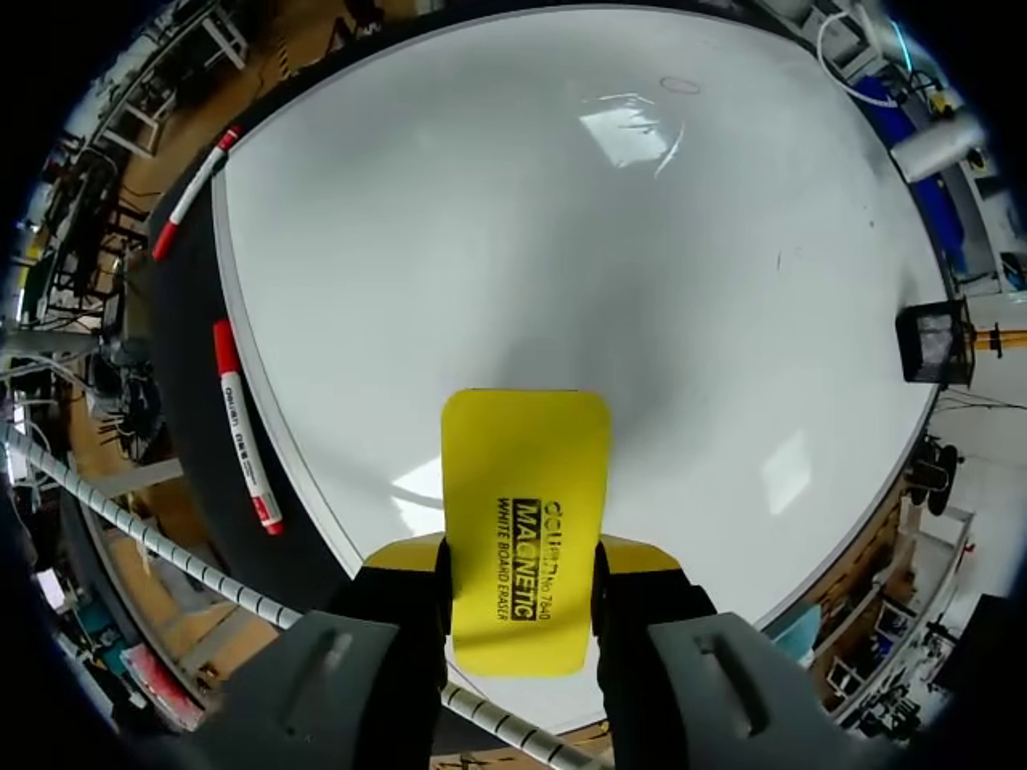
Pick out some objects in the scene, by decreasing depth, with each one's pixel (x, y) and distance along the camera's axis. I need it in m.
1. whiteboard: [679, 220]; 0.168 m
2. red whiteboard marker: [267, 510]; 0.160 m

